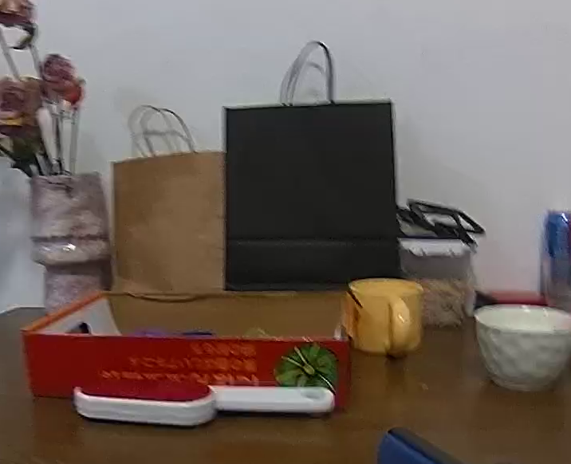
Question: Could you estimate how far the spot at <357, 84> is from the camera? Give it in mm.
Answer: 946

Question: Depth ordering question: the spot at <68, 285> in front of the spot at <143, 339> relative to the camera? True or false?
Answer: false

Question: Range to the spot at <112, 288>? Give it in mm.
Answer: 1004

